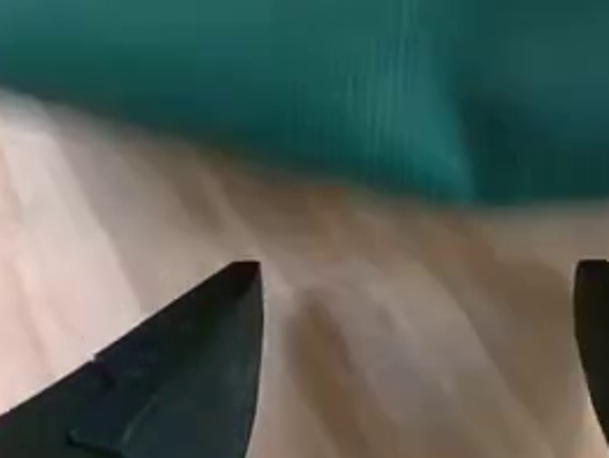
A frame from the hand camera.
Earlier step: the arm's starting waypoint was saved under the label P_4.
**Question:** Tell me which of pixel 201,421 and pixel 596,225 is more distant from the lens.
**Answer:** Pixel 596,225.

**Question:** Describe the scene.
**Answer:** A blurry close-up shows a pale brown surface with diagonal, wood-like streaks. A teal item with fine ribbed lines stretches across the top, and two dark gripper fingers reach in from the lower left and right edges.

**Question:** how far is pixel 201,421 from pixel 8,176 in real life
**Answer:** 82 millimeters.

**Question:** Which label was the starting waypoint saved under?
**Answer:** The starting waypoint was saved under the label P_4.

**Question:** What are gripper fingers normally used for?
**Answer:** Grasping and holding objects

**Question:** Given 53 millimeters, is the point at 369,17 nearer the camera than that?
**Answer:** No.

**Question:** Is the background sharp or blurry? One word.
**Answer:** Blurry

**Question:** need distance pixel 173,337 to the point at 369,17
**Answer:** 61 millimeters.

